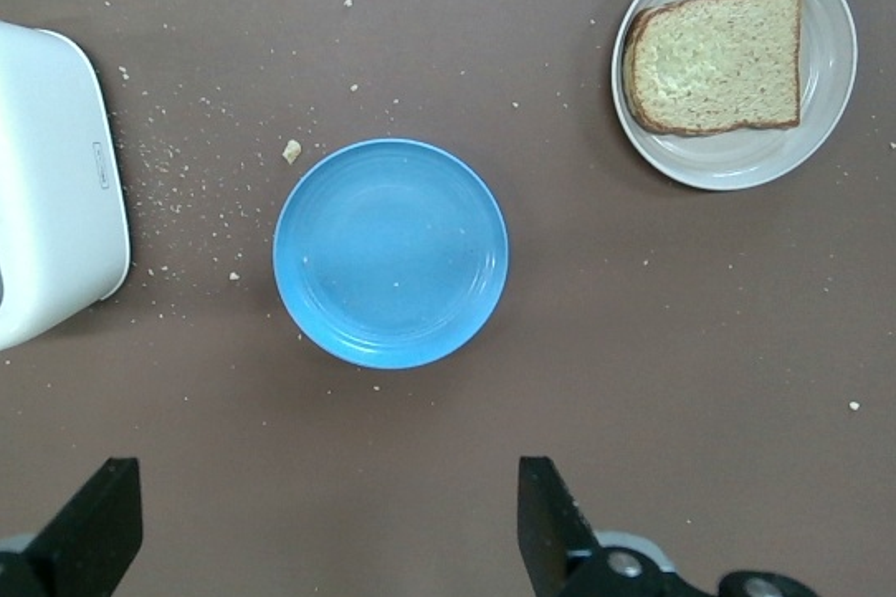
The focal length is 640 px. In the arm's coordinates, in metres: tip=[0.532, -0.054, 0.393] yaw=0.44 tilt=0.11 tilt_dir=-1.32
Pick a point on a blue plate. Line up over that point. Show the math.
Blue plate: at (394, 252)
Spot straight below the gripper: (369, 213)
Gap right in the picture ~ 0.020 m
Gap up in the picture ~ -0.035 m
Picture right, in the arm's axes = (cos(yaw), sin(yaw)) = (cos(0.44), sin(0.44)) = (0.905, 0.426)
Picture up, in the arm's axes = (-sin(yaw), cos(yaw)) = (-0.426, 0.905)
Move = gap right * picture right + gap up * picture up = 0.020 * (0.905, 0.426) + (-0.035) * (-0.426, 0.905) = (0.033, -0.023) m
Goal = tip + move = (0.532, -0.054) + (0.033, -0.023) = (0.565, -0.077) m
Length of the move = sqrt(0.033**2 + (-0.023)**2) = 0.040 m
Lined up to begin with (within 0.02 m)? 0.040 >= 0.02, so no
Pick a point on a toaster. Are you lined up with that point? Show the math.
Toaster: at (22, 187)
Spot straight below the gripper: (369, 213)
Gap right in the picture ~ -0.214 m
Gap up in the picture ~ 0.045 m
Picture right, in the arm's axes = (cos(yaw), sin(yaw)) = (cos(0.44), sin(0.44)) = (0.905, 0.426)
Picture up, in the arm's axes = (-sin(yaw), cos(yaw)) = (-0.426, 0.905)
Move = gap right * picture right + gap up * picture up = -0.214 * (0.905, 0.426) + 0.045 * (-0.426, 0.905) = (-0.213, -0.050) m
Goal = tip + move = (0.532, -0.054) + (-0.213, -0.050) = (0.319, -0.104) m
Length of the move = sqrt((-0.213)**2 + (-0.050)**2) = 0.219 m
Lined up (within 0.02 m)? 0.219 >= 0.02, so no
